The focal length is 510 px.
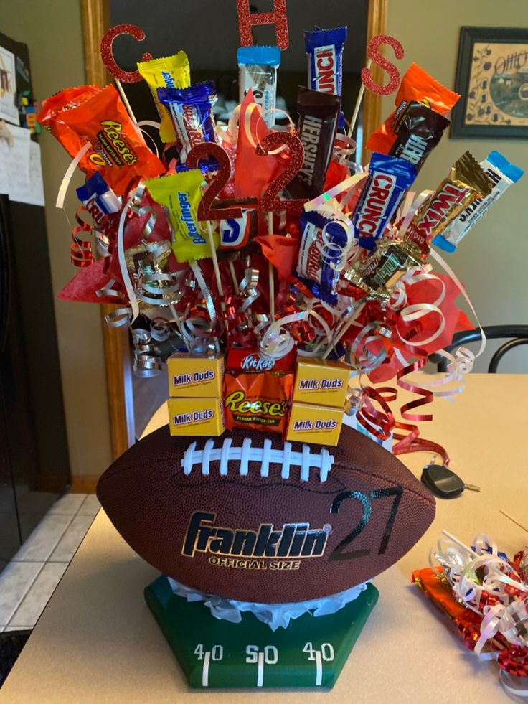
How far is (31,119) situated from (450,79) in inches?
65.0

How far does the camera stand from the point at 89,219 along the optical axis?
204 centimetres

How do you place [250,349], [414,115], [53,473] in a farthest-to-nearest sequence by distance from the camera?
[53,473] > [250,349] > [414,115]

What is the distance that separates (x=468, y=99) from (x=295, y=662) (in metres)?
2.25

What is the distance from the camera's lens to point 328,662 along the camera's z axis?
55 cm

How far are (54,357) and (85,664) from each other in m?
1.81

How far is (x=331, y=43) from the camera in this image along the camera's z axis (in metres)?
0.52

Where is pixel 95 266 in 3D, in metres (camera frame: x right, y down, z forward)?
(-0.19, -0.10, 0.57)

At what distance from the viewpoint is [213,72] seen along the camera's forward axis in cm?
420

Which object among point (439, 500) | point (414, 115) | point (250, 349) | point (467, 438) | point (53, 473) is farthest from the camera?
point (53, 473)

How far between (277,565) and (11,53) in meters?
2.02

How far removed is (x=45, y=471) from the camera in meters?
2.15

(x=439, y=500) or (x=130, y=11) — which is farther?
(x=130, y=11)

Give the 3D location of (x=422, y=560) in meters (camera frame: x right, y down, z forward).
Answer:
(0.24, 0.31, 0.75)

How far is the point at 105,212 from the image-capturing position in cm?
56

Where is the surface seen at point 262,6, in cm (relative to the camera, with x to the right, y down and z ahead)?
(-1, -209, 305)

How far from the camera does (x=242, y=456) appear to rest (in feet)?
1.82

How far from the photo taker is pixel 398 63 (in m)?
2.03

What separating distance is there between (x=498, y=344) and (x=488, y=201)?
2.02 m

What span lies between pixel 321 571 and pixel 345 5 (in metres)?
3.66

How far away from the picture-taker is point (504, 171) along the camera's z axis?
19.9 inches

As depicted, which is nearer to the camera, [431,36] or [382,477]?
[382,477]

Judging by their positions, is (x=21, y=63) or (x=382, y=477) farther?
(x=21, y=63)
